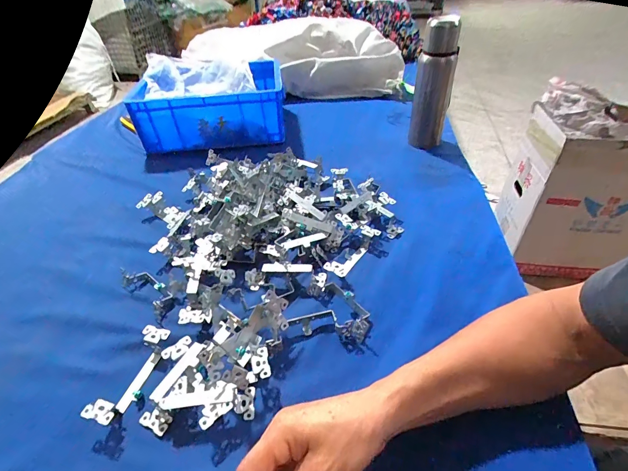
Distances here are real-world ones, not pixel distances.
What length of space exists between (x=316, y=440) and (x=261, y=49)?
93.1 cm

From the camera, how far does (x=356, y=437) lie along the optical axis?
0.860ft

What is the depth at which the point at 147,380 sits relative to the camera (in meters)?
0.38

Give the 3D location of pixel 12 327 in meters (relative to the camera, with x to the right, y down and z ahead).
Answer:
(-0.408, 0.124, 0.447)

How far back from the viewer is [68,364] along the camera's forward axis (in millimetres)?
398

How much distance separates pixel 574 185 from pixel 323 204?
31.68 inches

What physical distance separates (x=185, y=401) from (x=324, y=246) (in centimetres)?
28.3

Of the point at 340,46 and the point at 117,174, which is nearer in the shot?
the point at 117,174

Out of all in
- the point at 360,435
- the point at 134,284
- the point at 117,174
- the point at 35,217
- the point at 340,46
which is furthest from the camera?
the point at 340,46

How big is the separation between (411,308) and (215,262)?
284mm

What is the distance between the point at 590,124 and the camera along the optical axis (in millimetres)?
1040

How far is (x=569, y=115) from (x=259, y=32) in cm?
99.9

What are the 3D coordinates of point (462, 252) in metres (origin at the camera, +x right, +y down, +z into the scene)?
(0.232, 0.026, 0.515)

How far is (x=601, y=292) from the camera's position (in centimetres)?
29.3

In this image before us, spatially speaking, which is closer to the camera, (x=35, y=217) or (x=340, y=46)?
(x=35, y=217)

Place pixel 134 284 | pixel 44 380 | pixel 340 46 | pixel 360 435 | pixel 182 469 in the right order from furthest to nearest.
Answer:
pixel 340 46 > pixel 134 284 > pixel 44 380 > pixel 182 469 > pixel 360 435

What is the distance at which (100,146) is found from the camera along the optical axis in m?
0.79

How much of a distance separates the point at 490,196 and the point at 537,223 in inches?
27.69

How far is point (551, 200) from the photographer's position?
0.99 metres

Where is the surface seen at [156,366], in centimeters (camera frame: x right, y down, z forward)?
(-18.8, 15.6, 39.4)

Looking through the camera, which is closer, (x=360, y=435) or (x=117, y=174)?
(x=360, y=435)

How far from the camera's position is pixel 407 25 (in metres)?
1.44

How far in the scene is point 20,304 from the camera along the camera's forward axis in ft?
1.56
